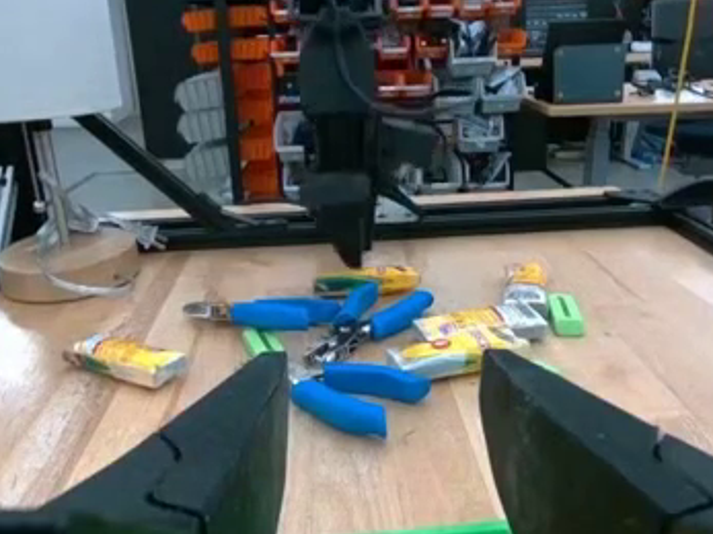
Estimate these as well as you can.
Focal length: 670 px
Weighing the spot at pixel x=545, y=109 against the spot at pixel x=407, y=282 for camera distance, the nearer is the spot at pixel x=407, y=282.
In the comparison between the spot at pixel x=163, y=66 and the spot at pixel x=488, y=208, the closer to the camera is the spot at pixel x=488, y=208.
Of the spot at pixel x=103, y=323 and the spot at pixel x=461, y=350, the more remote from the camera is the spot at pixel x=103, y=323.
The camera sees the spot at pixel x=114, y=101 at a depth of 61.8 cm.
